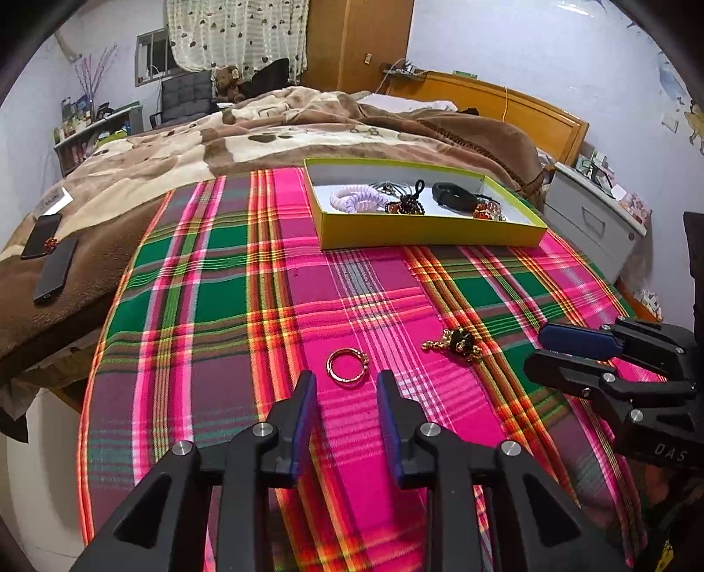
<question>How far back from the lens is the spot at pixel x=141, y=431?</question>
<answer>0.102 m</answer>
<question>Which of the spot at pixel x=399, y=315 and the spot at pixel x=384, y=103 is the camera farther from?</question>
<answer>the spot at pixel x=384, y=103</answer>
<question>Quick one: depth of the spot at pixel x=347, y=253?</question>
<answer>0.220 m</answer>
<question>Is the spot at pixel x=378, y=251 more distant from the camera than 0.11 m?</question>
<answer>yes</answer>
